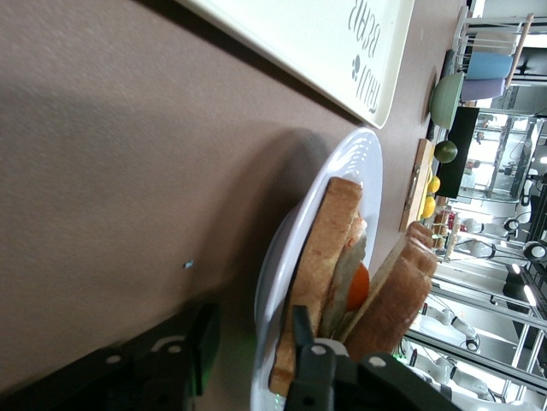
What is the distance between the camera and point [267, 123]? Round it.
17 centimetres
What's the range from the camera to point [34, 279]? Round it.
9 centimetres
what is distance of point [207, 151] to the camera
Round it.
13 centimetres
How far are point [395, 106] and point [96, 44] from each other? Round it.
43 centimetres
